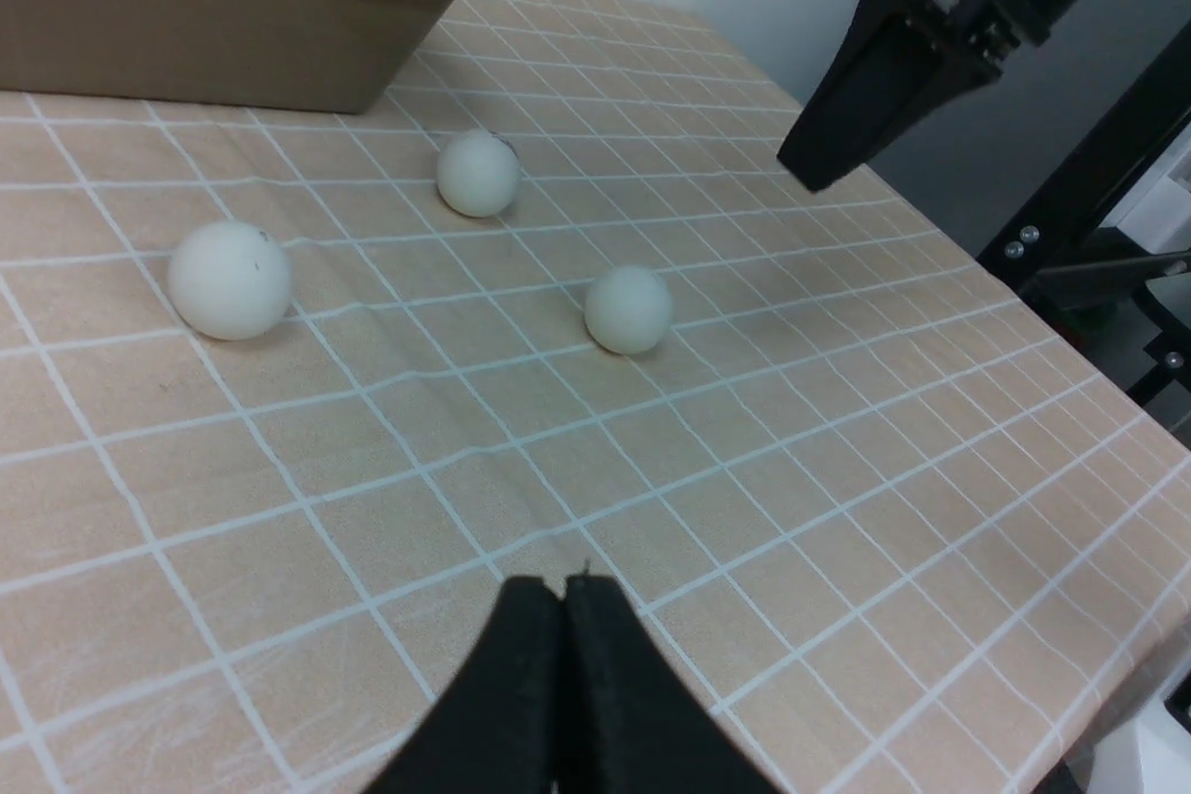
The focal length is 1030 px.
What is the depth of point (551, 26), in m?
0.73
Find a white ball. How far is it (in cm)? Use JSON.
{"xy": [230, 281], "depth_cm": 32.5}
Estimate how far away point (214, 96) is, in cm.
44.4
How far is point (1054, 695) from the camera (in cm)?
42.8
